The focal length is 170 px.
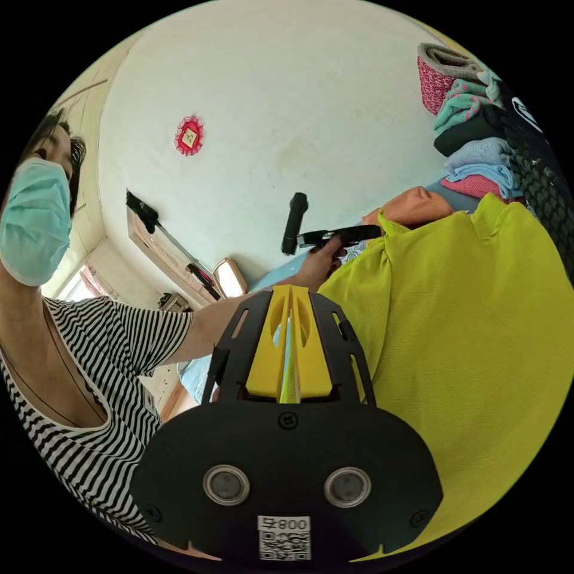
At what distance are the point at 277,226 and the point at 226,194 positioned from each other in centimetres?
41.5

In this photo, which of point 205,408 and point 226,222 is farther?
point 226,222

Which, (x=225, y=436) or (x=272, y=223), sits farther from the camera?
(x=272, y=223)

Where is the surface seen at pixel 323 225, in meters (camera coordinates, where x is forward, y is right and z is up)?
(0.936, 0.196, 0.387)

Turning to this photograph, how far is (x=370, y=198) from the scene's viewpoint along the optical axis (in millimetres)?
735

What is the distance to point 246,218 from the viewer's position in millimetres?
1058

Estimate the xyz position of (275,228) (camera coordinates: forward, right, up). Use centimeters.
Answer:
(104.8, -9.5, 41.2)

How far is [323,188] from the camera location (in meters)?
0.79

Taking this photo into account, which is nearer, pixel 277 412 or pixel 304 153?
pixel 277 412

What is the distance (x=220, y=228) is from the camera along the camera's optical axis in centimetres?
117.8

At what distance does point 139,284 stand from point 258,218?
305.9 centimetres

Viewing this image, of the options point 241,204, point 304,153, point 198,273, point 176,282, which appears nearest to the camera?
point 304,153

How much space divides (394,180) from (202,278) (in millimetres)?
1775

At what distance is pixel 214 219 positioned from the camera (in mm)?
1130

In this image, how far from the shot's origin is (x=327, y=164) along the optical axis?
68.8 cm

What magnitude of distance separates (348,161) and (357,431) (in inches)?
37.19

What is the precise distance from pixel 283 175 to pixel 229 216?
1.620ft

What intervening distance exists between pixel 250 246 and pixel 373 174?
3.081ft

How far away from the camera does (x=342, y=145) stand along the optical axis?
0.60m

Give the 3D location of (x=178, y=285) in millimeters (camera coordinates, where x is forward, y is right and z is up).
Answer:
(2160, -1639, 87)

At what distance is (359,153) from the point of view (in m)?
0.60

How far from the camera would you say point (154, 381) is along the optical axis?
216.3cm

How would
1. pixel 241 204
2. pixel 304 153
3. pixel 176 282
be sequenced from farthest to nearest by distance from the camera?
pixel 176 282 > pixel 241 204 > pixel 304 153
